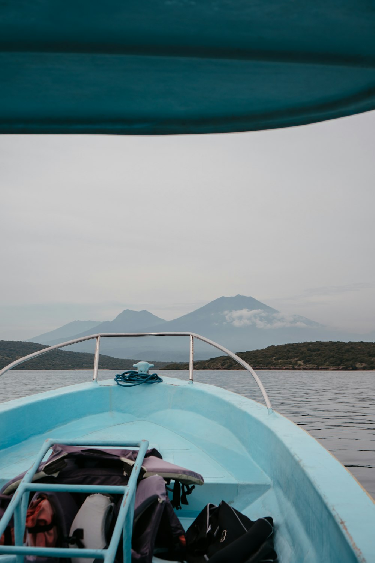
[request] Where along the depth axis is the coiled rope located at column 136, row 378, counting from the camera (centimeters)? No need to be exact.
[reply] 379 cm
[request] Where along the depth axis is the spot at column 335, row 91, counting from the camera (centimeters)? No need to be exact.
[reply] 146 cm
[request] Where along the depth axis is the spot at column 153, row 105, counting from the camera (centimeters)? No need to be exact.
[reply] 148 cm
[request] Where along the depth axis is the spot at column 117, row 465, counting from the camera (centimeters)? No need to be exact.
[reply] 206 cm
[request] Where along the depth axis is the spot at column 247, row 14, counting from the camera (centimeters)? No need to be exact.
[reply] 137 cm
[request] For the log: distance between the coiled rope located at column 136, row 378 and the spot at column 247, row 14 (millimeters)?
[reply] 2830 mm
